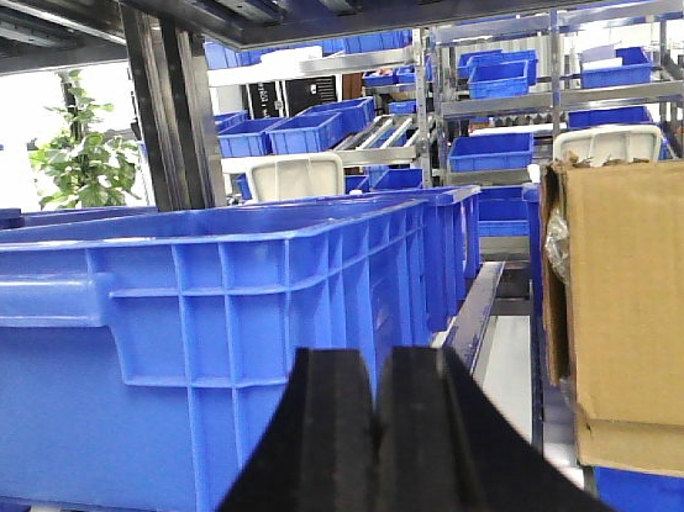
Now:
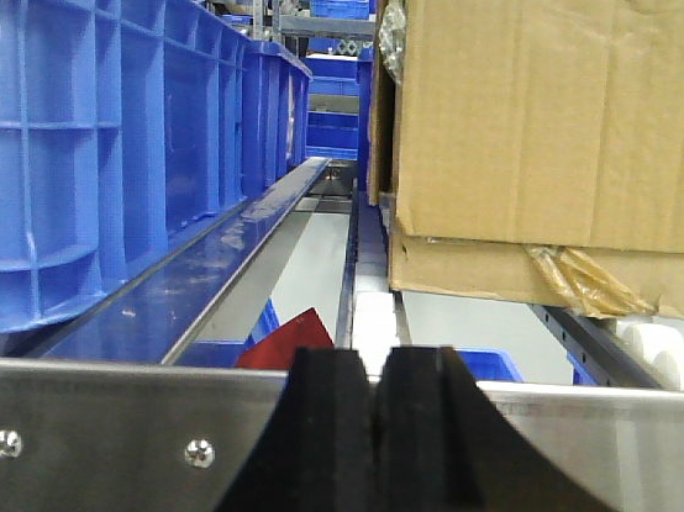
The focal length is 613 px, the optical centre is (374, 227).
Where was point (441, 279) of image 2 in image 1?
[628, 457]
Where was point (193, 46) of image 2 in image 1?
[387, 242]
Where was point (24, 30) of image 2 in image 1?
[288, 315]
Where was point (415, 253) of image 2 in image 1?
[600, 432]
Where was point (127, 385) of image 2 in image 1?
out of view
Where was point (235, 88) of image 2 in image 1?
[418, 245]
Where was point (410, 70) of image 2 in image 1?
[577, 274]
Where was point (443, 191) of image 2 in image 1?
[621, 379]
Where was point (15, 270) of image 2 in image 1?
hidden
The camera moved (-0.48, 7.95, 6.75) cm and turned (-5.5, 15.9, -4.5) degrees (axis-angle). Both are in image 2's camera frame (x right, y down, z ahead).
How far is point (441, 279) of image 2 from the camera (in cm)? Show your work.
Same point in image 1: (628, 457)
Lens distortion: small
Without the rotation = (628, 457) rotated by (5.5, -15.9, 4.5) degrees = (426, 390)
Disparity in y = 390 - 279 = 111 px
Pixels from centre = 390 - 227 = 163 px
Depth = (focal length * move down - pixels from centre * move ahead) / disparity = (613 * 7.95 - 163 * 6.75) / 111 = (4873.35 - 1100.25) / 111 = 3773.1 / 111 = 34.0 cm
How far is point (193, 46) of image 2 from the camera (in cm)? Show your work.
Same point in image 1: (387, 242)
Lens distortion: small
Without the rotation = (387, 242) rotated by (5.5, -15.9, 4.5) degrees = (214, 176)
Disparity in y = 176 - 46 = 130 px
Pixels from centre = 176 - 227 = -51 px
Depth = (focal length * move down - pixels from centre * move ahead) / disparity = (613 * 7.95 - (-51) * 6.75) / 130 = (4873.35 - (-344.25)) / 130 = 5217.6 / 130 = 40.1 cm
